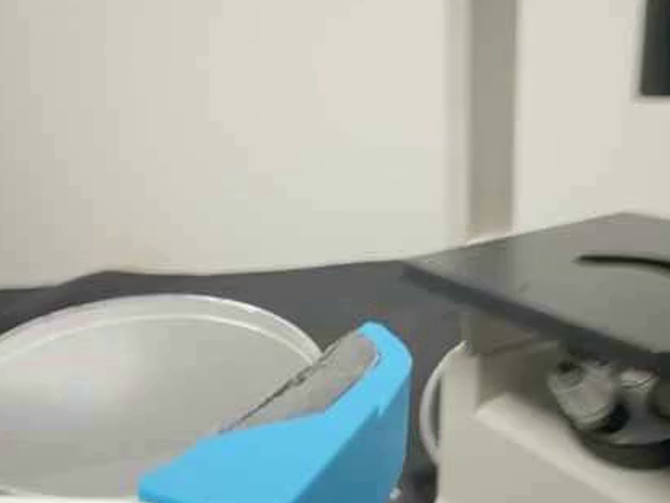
(1) Estimate the real-world distance between the point at (553, 178) and the point at (221, 287). Give it in centimetres.
Solution: Roughly 47.8 cm.
(2) How far from the camera would you say the point at (221, 287) is (centimetres)?
Solution: Roughly 94.9 cm.
(3) Kindly provide the distance between the point at (50, 124) and the point at (369, 95). Give it in centimetres.
Solution: Roughly 43.8 cm.
(4) Now determine: the point at (153, 33) or the point at (624, 492), which is farther from the camera?
Solution: The point at (153, 33).
(5) How far from the camera would you say the point at (553, 178) is (centimetres)?
Solution: Roughly 95.8 cm.
(6) In this picture, how far from the camera is the point at (369, 95) (centimetres)?
Solution: Roughly 99.0 cm.
(7) i need the depth for the point at (253, 166)
Give it in centimetres.
Solution: Roughly 101.6 cm.
